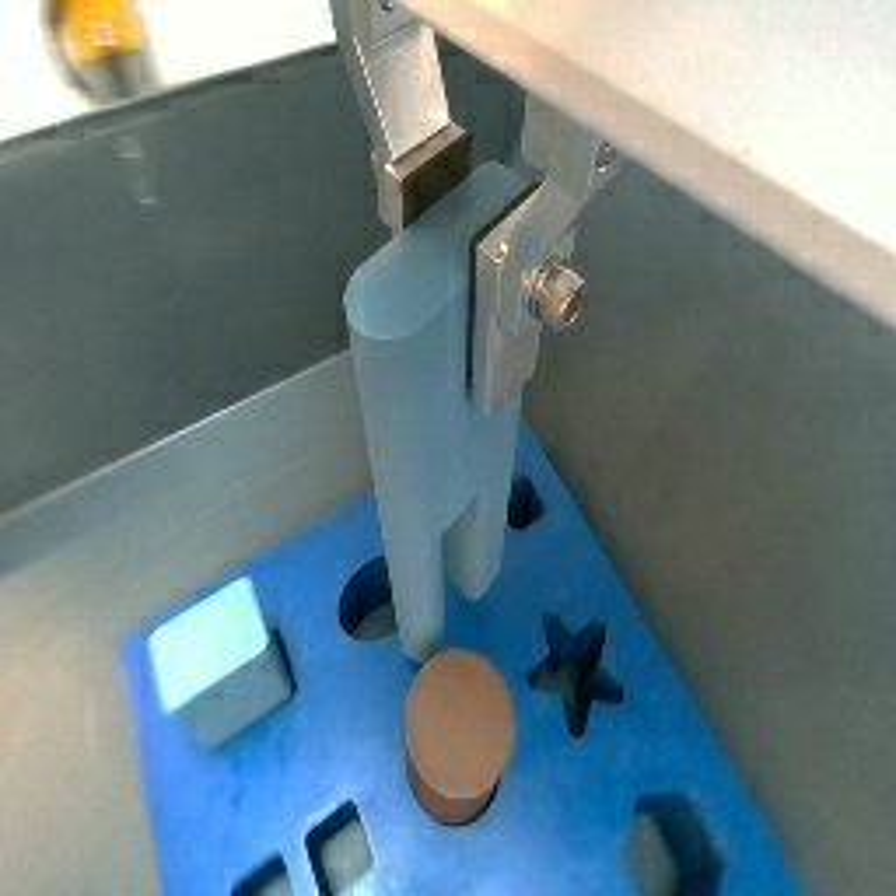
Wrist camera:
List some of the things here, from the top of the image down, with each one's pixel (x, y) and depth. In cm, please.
1. light blue cube: [218, 670], 20.6 cm
2. brown cylinder: [460, 719], 20.2 cm
3. blue shape sorting board: [561, 813], 23.5 cm

